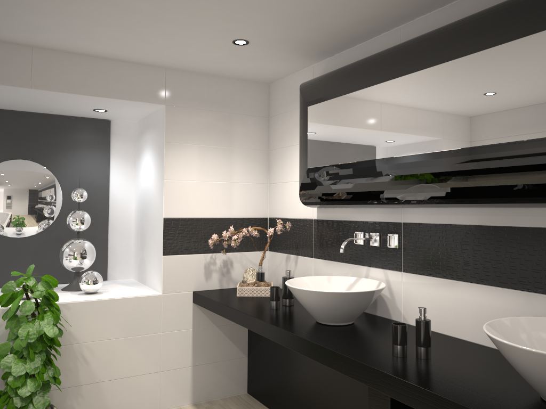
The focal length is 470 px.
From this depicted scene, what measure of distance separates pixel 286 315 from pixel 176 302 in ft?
3.55

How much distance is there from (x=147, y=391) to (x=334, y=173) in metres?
2.08

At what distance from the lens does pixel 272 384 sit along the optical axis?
346 centimetres

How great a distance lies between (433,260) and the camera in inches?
96.7

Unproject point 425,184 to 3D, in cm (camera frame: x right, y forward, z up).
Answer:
(72, 223, 2)

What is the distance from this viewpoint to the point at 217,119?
3.74 metres

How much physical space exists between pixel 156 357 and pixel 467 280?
2257mm

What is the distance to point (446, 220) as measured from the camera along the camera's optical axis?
2394 mm

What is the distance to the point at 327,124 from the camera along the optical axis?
2846mm

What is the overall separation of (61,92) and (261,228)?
167 centimetres

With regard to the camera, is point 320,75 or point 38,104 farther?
point 38,104

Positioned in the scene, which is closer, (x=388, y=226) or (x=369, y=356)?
(x=369, y=356)

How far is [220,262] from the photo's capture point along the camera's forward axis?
3.71 meters

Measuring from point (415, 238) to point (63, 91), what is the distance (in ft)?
8.01

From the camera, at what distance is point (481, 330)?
2206mm

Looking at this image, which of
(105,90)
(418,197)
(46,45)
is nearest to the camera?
(418,197)

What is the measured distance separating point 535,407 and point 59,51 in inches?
128

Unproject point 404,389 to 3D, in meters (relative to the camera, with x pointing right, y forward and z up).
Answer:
(0.48, 1.73, -0.74)

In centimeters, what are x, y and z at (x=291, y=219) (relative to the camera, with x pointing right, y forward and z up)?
(14, 364, -24)

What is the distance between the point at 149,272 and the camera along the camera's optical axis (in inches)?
148

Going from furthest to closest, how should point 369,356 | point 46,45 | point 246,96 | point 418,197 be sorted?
1. point 246,96
2. point 46,45
3. point 418,197
4. point 369,356

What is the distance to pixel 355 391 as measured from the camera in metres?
2.67

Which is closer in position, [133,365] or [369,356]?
[369,356]
